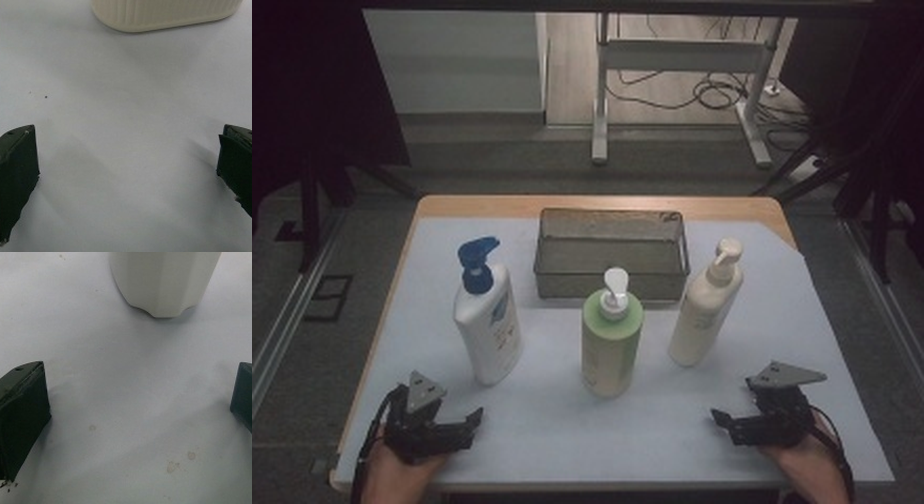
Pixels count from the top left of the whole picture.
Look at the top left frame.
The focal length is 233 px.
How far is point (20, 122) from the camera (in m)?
0.118
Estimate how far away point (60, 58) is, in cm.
13.6
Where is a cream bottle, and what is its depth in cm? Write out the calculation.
Position in the image: (164, 11)
Edge pixels: (94, 14), (232, 14)
Apparent span = 232 − 94 = 138 px
True span ≈ 8.5 cm
Distance = focal length × true span / apparent span = 233 × 8.5 / 138 = 14.4 cm
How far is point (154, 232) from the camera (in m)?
0.095
